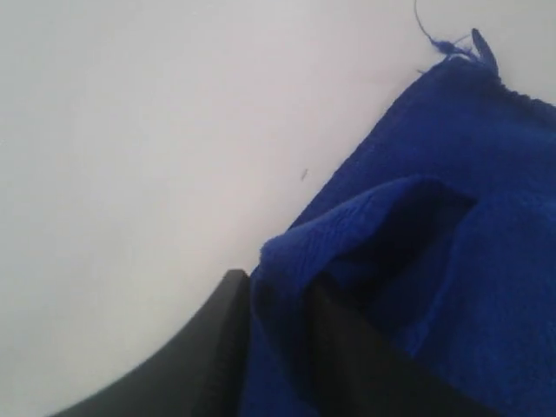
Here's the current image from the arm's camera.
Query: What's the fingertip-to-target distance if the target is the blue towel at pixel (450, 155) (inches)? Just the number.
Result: 3.8
